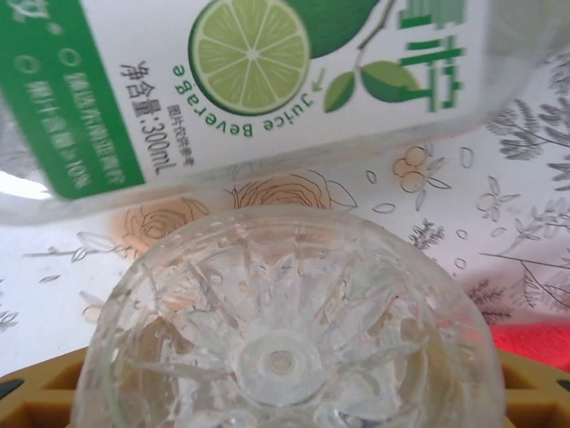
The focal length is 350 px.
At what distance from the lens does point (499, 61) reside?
2.98 inches

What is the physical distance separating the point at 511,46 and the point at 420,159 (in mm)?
55

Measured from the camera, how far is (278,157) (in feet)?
0.251

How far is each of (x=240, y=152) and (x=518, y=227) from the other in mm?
138

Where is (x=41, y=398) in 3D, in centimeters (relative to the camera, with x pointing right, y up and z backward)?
(-4.1, -3.1, -5.9)

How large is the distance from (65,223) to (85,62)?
0.231 feet

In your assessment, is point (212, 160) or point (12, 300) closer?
point (212, 160)

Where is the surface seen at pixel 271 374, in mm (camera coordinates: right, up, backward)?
(-3, -33, -72)

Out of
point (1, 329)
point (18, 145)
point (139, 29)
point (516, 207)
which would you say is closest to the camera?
point (139, 29)

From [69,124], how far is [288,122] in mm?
41

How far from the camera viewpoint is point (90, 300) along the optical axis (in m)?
0.126

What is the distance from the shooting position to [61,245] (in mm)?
116

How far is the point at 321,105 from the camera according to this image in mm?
73

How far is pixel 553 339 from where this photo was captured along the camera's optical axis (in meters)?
0.133

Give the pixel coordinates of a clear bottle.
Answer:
(283,330)

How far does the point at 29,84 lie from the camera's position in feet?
0.197

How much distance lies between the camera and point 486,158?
134 millimetres

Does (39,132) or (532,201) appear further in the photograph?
(532,201)
